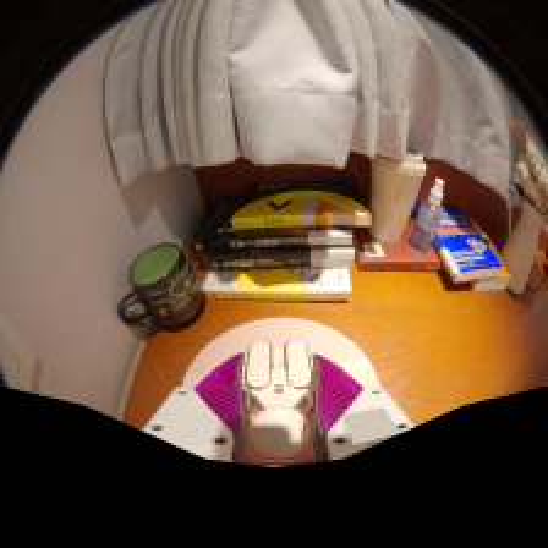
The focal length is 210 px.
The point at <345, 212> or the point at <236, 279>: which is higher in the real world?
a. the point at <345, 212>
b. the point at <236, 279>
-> a. the point at <345, 212>
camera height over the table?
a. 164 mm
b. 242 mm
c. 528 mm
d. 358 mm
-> b. 242 mm
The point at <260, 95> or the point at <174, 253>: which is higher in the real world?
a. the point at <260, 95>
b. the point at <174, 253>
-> a. the point at <260, 95>
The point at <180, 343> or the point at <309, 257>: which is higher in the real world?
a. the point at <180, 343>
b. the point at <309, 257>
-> b. the point at <309, 257>
